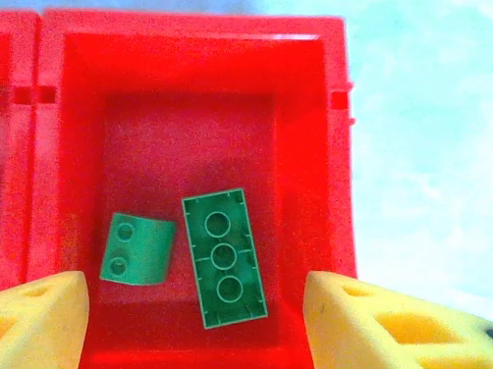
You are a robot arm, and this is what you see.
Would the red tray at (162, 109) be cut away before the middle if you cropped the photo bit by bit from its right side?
no
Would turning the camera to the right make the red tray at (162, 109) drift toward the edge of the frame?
yes
